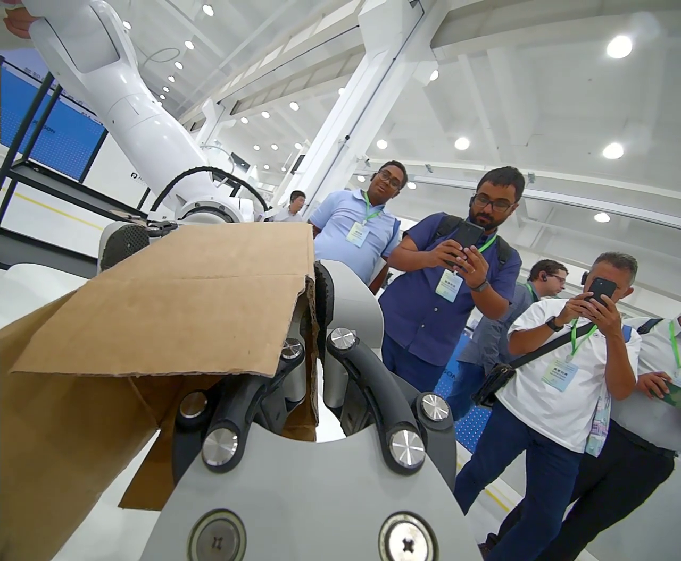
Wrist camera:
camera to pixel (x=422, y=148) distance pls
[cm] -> ~432 cm
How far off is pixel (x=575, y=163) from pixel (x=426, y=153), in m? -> ~2.13 m
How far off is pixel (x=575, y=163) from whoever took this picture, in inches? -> ~123 in
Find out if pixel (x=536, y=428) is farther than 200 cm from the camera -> No
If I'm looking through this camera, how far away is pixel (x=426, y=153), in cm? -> ~435 cm
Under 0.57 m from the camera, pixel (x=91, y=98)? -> Yes
